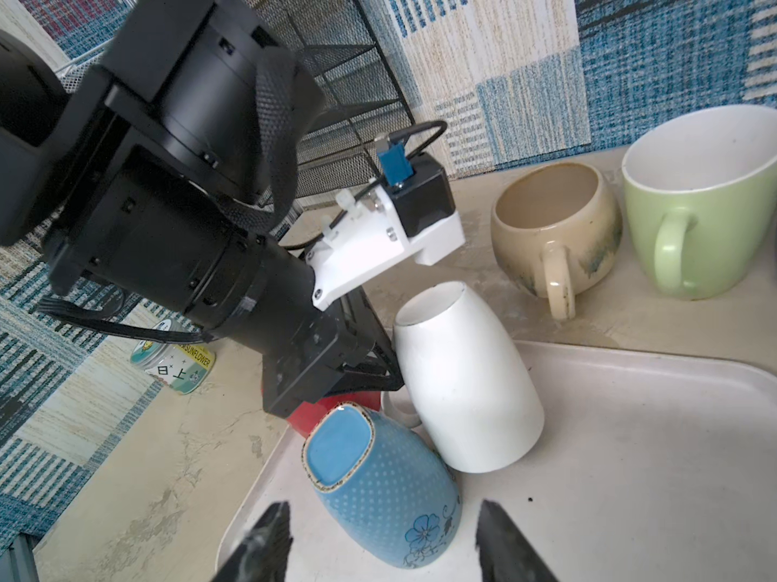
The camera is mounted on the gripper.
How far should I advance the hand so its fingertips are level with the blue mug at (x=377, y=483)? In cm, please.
~8.9 centimeters

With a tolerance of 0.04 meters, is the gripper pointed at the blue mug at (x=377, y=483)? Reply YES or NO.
NO

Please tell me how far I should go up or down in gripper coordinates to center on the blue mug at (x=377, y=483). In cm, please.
down: 8.7 centimeters

